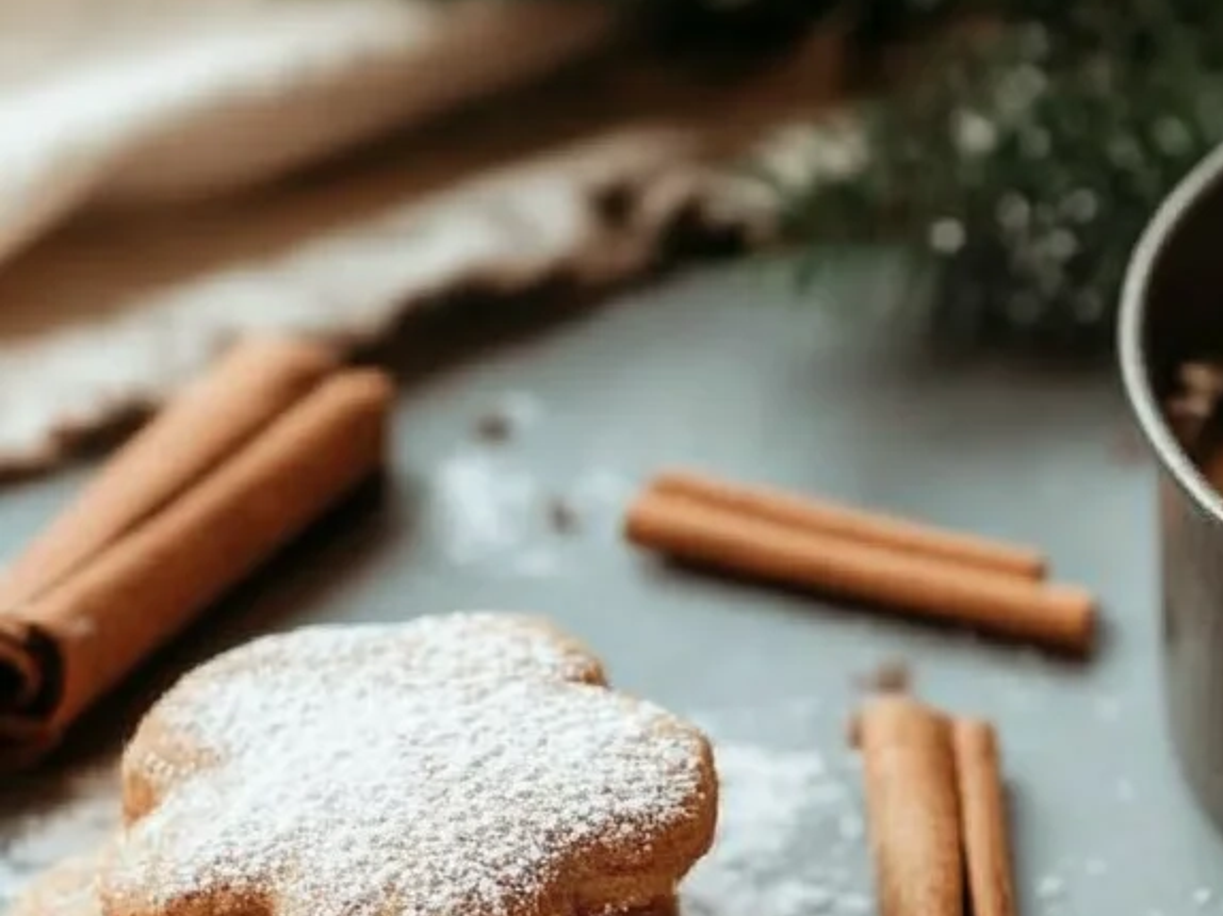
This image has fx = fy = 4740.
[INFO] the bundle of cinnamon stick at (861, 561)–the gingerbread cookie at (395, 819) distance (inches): 3.8
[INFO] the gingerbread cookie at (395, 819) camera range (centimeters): 52.7
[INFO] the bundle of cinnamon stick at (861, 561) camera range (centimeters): 60.0
